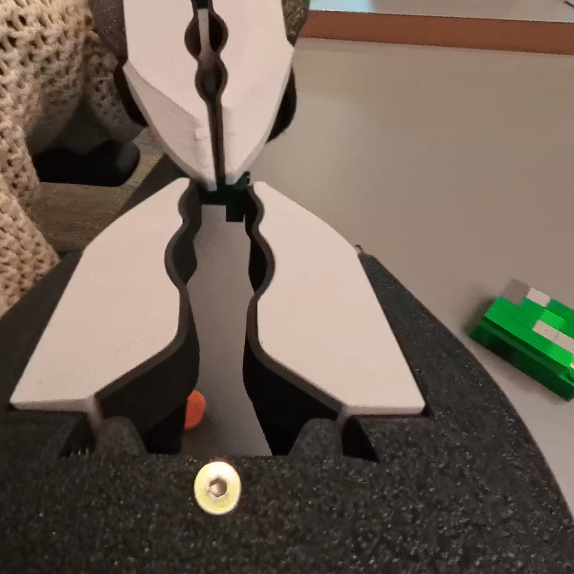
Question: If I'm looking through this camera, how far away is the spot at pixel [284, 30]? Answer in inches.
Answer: Depth: 5.0 inches.

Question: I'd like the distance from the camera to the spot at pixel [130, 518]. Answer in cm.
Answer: Depth: 5.0 centimeters.

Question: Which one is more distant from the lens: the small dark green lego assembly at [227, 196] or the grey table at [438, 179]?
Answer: Farther: the grey table

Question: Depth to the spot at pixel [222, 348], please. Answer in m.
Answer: It's roughly 0.191 meters from the lens.

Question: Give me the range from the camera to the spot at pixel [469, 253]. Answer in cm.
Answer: Its depth is about 23.9 centimeters.

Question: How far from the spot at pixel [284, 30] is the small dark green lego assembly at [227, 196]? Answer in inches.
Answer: My estimate is 2.5 inches.

